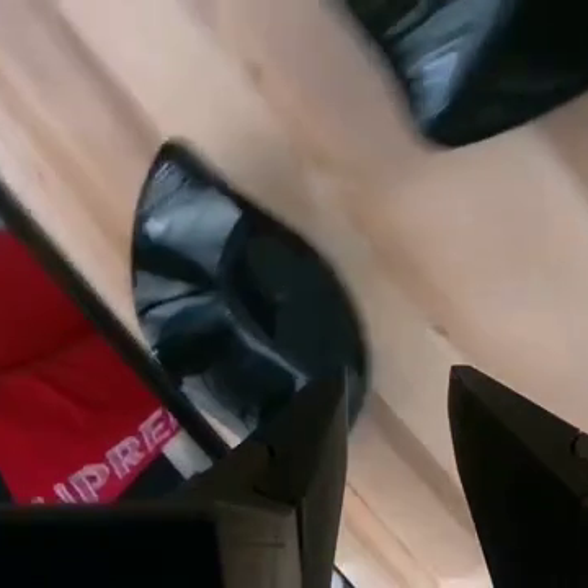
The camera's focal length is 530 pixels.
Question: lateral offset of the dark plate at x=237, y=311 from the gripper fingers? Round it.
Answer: Close to 5 cm left.

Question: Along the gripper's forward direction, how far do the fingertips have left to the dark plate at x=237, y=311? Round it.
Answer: 5 cm more.

